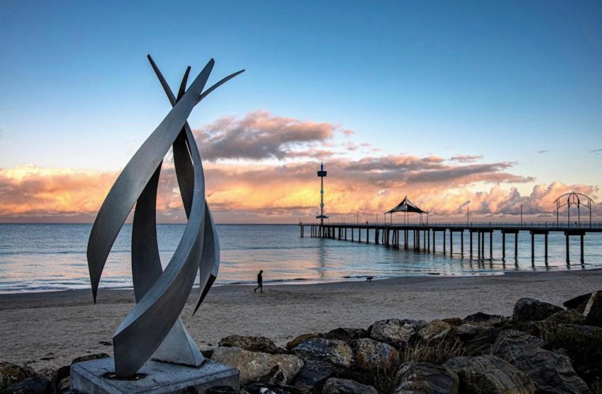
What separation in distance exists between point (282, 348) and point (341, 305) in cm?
1065

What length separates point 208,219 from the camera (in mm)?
7004

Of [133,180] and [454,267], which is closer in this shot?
[133,180]

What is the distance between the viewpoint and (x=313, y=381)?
6.71 meters

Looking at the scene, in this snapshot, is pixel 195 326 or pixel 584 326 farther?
pixel 195 326

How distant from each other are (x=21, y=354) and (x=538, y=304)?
459 inches

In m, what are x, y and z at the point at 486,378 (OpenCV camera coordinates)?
(2.05, 2.00, 5.64)

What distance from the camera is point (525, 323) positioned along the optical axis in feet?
28.5

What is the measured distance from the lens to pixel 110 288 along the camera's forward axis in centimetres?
2697

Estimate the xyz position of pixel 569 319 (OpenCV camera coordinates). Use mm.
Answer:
(4949, 2257, 9414)

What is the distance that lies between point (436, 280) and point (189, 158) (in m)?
26.6

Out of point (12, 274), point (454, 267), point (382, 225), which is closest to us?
point (12, 274)

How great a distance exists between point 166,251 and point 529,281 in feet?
159

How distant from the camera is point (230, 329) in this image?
47.6 feet

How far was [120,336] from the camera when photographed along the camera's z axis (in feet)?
18.7

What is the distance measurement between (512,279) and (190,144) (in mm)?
28273

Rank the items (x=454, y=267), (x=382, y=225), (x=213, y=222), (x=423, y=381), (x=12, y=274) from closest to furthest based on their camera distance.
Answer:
1. (x=423, y=381)
2. (x=213, y=222)
3. (x=12, y=274)
4. (x=454, y=267)
5. (x=382, y=225)

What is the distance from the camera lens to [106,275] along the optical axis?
3509cm

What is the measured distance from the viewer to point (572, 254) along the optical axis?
211 feet

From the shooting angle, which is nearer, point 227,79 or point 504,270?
point 227,79

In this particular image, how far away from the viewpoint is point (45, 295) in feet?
78.9

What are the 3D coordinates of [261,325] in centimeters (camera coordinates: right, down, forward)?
(-116, 377, 1502)

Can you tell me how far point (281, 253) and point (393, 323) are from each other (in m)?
51.8
